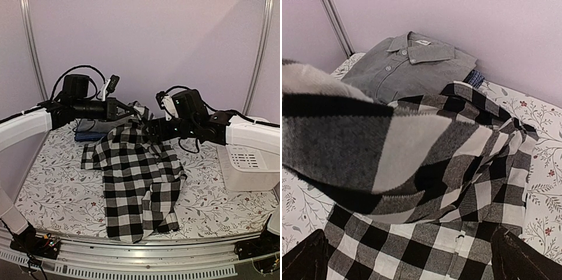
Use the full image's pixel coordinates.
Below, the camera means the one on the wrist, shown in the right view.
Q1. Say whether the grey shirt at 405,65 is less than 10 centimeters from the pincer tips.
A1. No.

